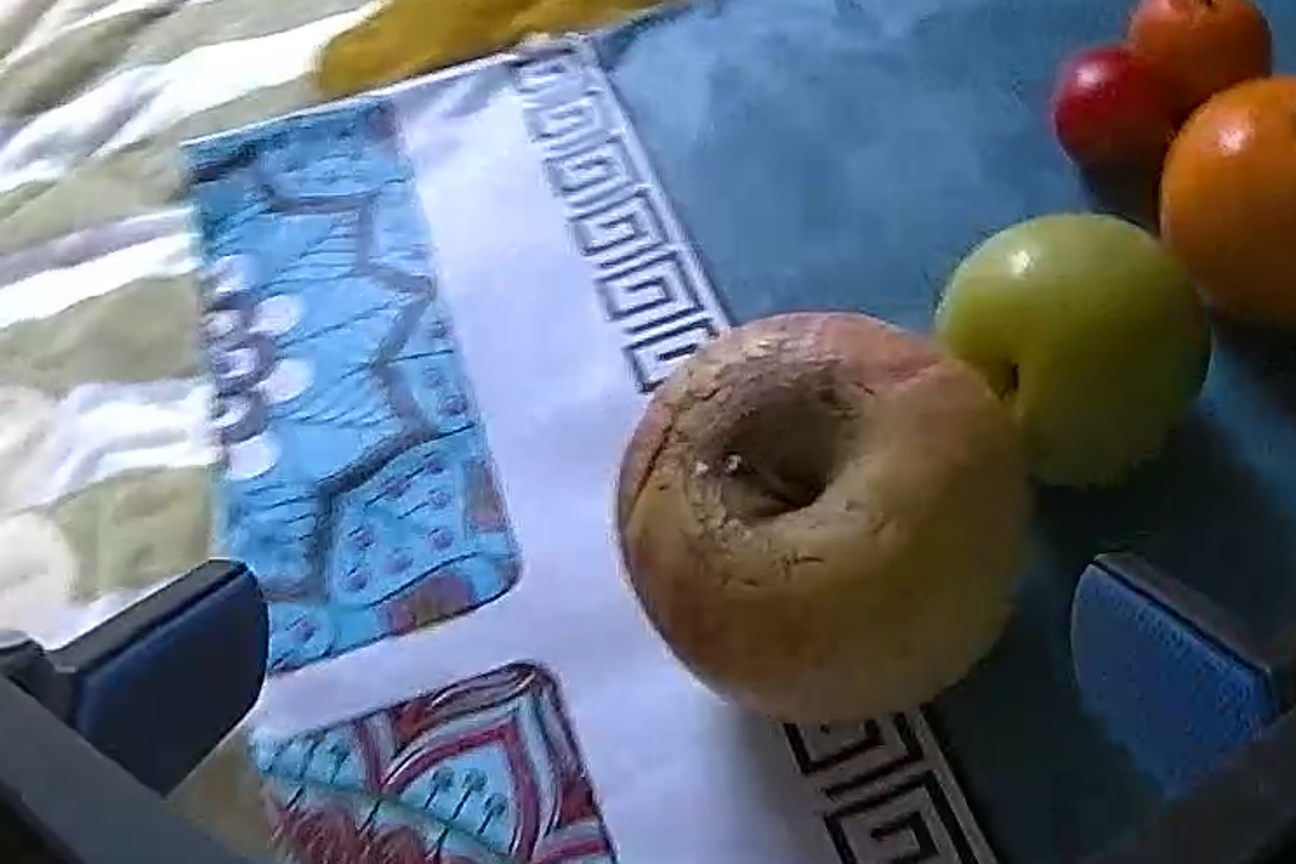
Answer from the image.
Q1. Is the yellowish wrinkled apple at [819, 513] more than 0.03 m in width? Reply YES or NO.
A1. YES.

Q2. What distance separates the yellowish wrinkled apple at [819, 513] from the green apple at [1072, 345]?
A2. Around 0.064 m.

